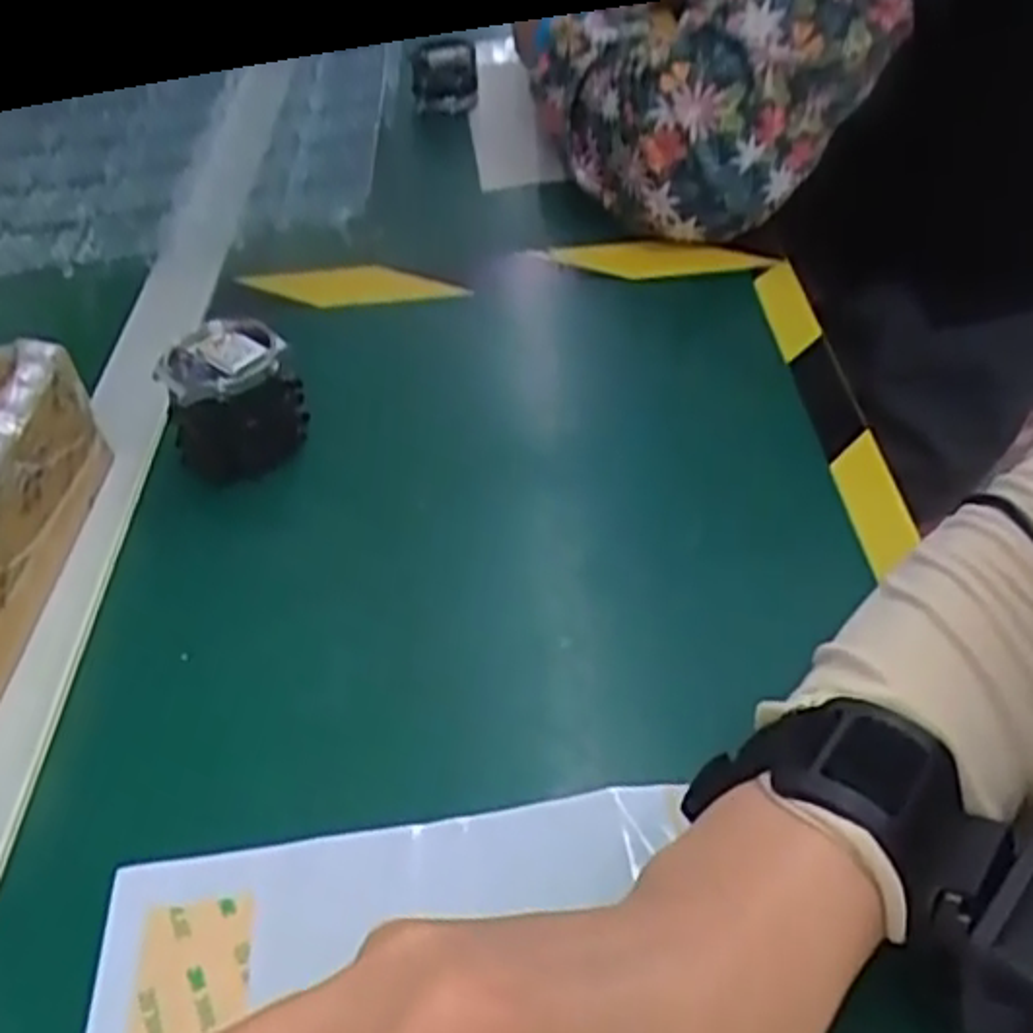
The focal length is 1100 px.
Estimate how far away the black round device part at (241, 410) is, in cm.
45.5
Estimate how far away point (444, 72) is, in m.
0.678
